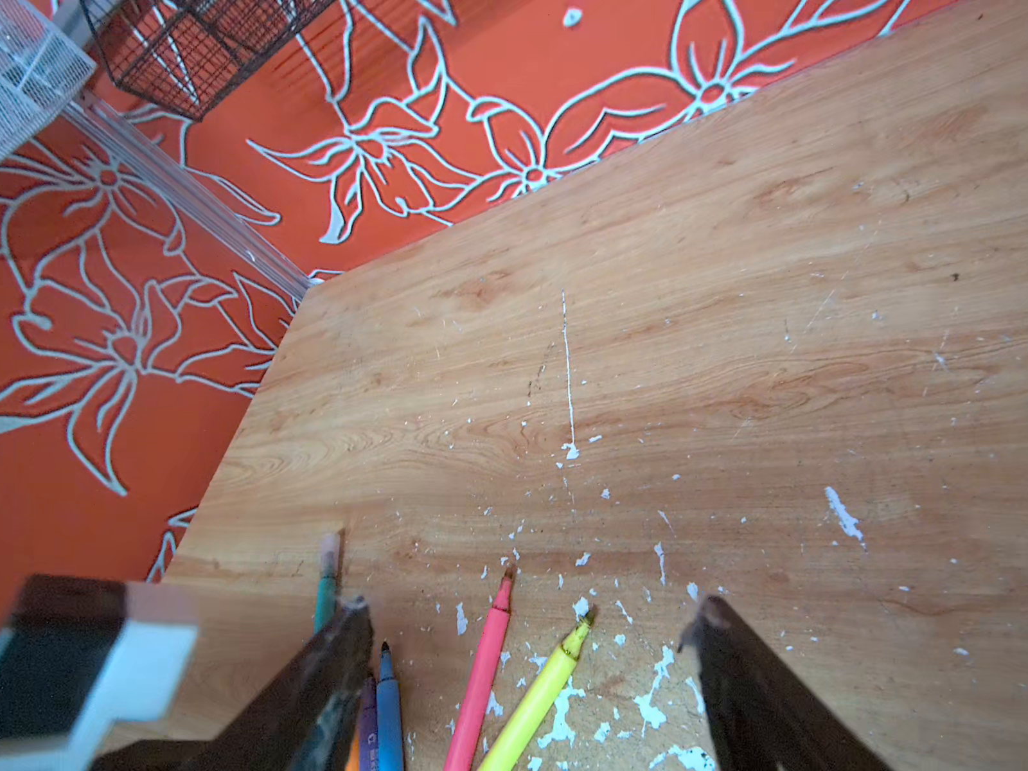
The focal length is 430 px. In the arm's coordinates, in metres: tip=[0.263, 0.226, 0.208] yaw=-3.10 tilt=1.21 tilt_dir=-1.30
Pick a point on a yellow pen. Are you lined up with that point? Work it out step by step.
Yellow pen: at (520, 729)
Going straight down, the gripper lands at: (724, 688)
Offset right in the picture ≈ -0.115 m
Offset up in the picture ≈ -0.013 m
Picture right, in the arm's axes = (cos(yaw), sin(yaw)) = (cos(-3.10), sin(-3.10)) = (-0.999, -0.042)
Picture up, in the arm's axes = (-sin(yaw), cos(yaw)) = (0.042, -0.999)
Move = offset right · picture right + offset up · picture up = -0.115 · (-0.999, -0.042) + (-0.013) · (0.042, -0.999) = (0.114, 0.018) m
New position = tip + move = (0.263, 0.226) + (0.114, 0.018) = (0.377, 0.244) m
Distance to move = √(0.114² + 0.018²) = 0.115 m
Lined up (within 0.02 m)? 0.115 ≥ 0.02, so no
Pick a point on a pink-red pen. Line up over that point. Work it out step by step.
Pink-red pen: at (464, 743)
Going straight down, the gripper lands at: (724, 688)
Offset right in the picture ≈ -0.153 m
Offset up in the picture ≈ -0.019 m
Picture right, in the arm's axes = (cos(yaw), sin(yaw)) = (cos(-3.10), sin(-3.10)) = (-0.999, -0.042)
Picture up, in the arm's axes = (-sin(yaw), cos(yaw)) = (0.042, -0.999)
Move = offset right · picture right + offset up · picture up = -0.153 · (-0.999, -0.042) + (-0.019) · (0.042, -0.999) = (0.152, 0.025) m
New position = tip + move = (0.263, 0.226) + (0.152, 0.025) = (0.415, 0.251) m
Distance to move = √(0.152² + 0.025²) = 0.154 m
Lined up to begin with (within 0.02 m)? 0.154 ≥ 0.02, so no
